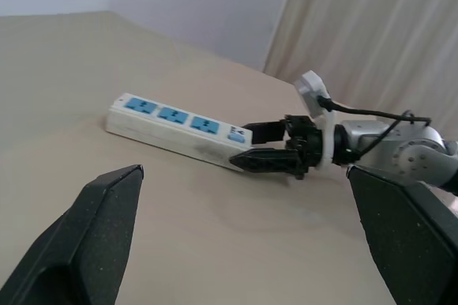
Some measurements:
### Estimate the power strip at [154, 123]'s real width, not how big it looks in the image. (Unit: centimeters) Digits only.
5.3

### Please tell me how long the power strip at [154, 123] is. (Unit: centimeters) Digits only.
16.5

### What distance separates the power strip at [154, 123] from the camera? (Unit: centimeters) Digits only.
36.4

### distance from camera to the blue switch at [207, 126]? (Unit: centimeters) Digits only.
38.0

